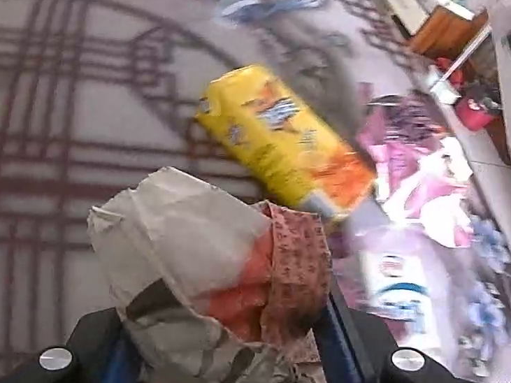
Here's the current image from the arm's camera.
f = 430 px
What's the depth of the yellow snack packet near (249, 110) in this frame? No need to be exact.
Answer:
approximately 30 centimeters
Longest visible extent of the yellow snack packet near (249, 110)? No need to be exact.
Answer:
approximately 13 centimeters
